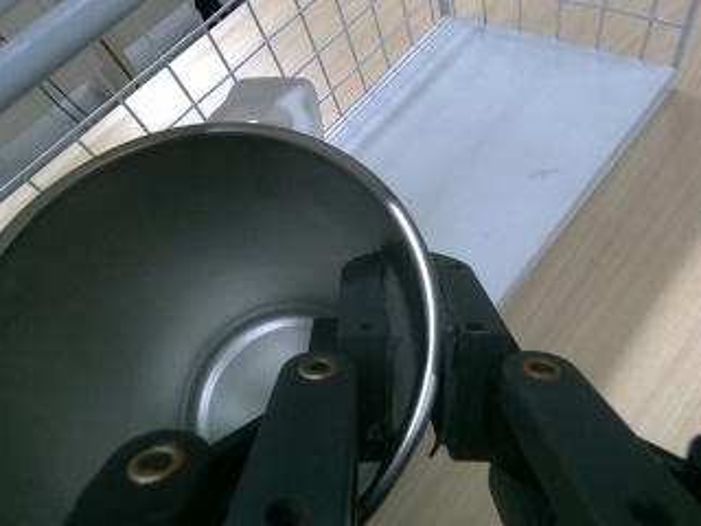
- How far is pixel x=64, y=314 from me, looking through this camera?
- 13.1 cm
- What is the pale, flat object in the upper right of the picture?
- It is a flat, pale bluish-white panel beside a wire grid.
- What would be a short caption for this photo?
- Robot gripper pinching a metal cup's rim
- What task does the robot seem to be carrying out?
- The gripper seems to be holding a metal cup by its rim to move it.
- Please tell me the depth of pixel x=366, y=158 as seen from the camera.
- 27.9 cm
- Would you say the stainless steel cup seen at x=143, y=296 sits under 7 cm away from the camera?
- No
